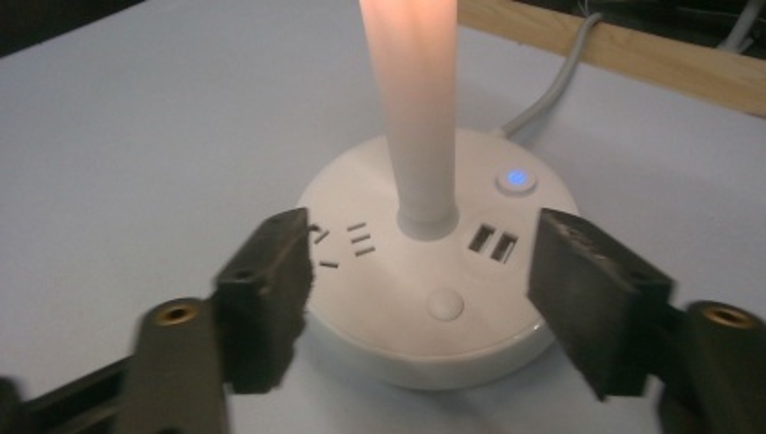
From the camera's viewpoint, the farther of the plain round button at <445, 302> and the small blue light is the small blue light.
